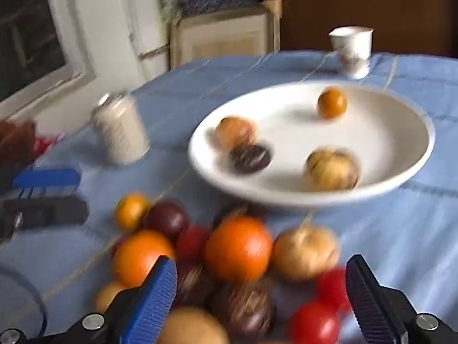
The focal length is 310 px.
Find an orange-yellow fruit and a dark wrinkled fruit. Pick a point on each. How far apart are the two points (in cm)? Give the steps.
Orange-yellow fruit: at (239, 247), depth ≈ 19.5 cm
Dark wrinkled fruit: at (250, 158), depth ≈ 29.3 cm
Offset in the image plane ≈ 6.3 cm
Depth offset = 29.3 - 19.5 = 9.8 cm
Total distance = √(offset in the image plane² + depth offset²) = √(6.3² + 9.8²) = 11.7 cm
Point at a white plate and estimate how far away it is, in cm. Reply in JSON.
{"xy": [390, 136], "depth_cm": 32.9}
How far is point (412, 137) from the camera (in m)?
0.298
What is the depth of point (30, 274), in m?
0.240
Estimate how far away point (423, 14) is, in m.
1.018
